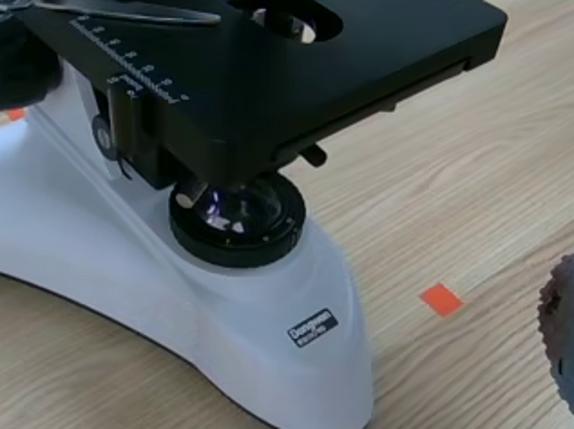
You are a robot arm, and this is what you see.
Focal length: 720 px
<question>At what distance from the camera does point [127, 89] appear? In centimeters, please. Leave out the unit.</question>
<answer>24.1</answer>
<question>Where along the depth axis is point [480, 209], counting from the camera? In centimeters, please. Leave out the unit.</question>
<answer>49.1</answer>
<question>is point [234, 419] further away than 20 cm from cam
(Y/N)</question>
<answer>Y</answer>
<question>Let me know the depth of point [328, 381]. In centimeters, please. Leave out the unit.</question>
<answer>32.3</answer>
